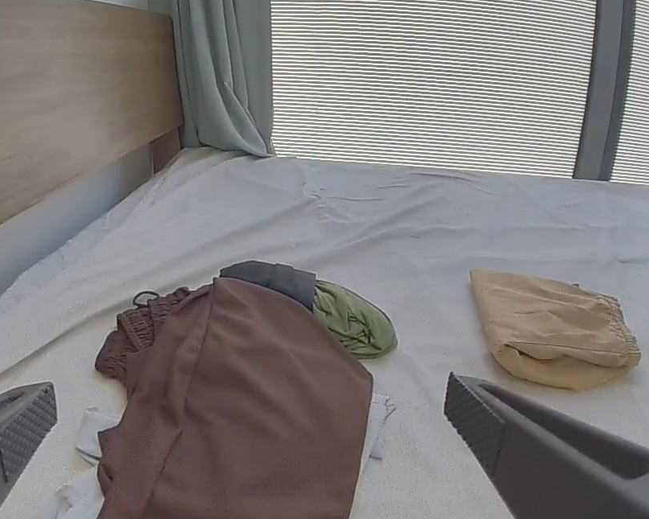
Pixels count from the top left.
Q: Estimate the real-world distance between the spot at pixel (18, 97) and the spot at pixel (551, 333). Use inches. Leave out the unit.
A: 35.4
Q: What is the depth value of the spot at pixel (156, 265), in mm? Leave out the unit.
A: 663
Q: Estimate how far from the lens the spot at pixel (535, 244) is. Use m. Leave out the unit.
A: 0.927
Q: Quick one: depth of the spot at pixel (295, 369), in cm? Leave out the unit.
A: 46.0
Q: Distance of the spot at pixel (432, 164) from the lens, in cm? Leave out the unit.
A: 155.5
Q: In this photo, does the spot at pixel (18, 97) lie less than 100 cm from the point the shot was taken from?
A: yes
